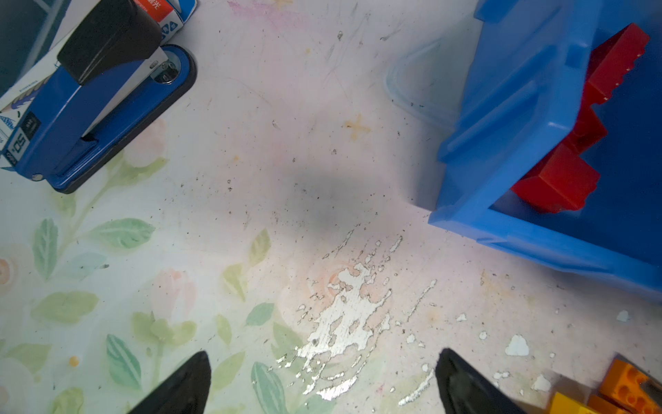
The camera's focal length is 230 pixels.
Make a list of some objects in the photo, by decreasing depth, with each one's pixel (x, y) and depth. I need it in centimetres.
- red toy block: [588, 129]; 18.9 cm
- red toy block: [561, 181]; 17.7 cm
- blue stapler: [114, 77]; 17.1 cm

